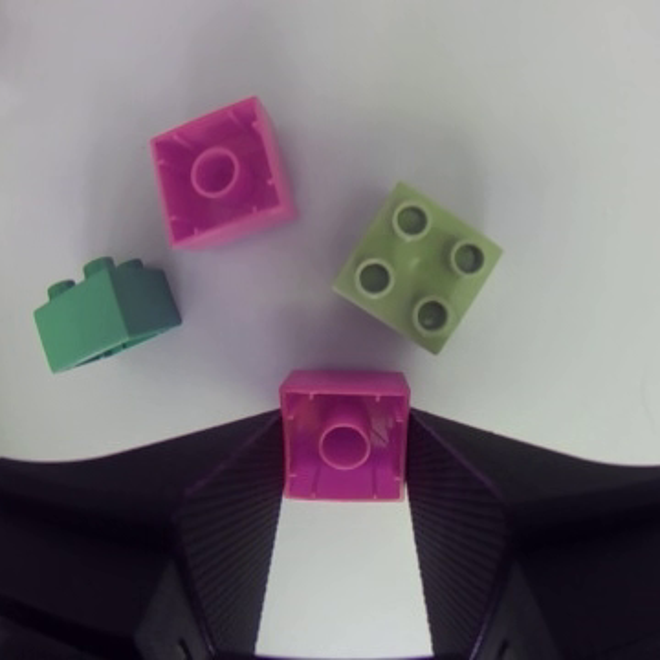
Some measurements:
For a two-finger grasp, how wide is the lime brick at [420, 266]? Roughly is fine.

3 cm

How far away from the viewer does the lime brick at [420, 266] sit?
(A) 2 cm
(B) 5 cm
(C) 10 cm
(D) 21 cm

(C) 10 cm

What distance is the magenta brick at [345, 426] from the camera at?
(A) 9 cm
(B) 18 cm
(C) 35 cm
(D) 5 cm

(A) 9 cm

